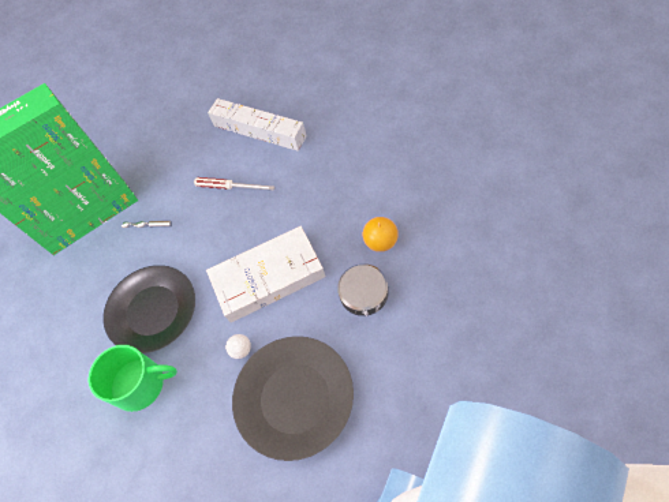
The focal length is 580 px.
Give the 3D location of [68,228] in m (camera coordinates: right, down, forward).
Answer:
(-0.487, -0.042, 1.093)

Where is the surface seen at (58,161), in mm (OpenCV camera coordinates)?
(-453, -147, 973)

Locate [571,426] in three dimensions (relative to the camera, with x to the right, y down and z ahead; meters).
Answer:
(0.358, 0.265, 0.863)

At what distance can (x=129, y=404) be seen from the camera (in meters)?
0.925

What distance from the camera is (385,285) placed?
967 mm

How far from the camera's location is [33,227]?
1040mm

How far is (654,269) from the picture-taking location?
954 millimetres

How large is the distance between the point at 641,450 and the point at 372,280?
478 millimetres

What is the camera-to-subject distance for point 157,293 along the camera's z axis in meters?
1.050

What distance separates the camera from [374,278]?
3.198 feet

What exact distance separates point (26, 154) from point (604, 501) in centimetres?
94.6

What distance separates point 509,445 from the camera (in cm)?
24.2

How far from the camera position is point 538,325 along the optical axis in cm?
93.8

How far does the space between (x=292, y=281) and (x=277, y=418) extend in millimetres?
221

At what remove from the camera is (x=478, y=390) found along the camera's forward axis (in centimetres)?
90.5

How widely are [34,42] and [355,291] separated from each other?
102.6 cm
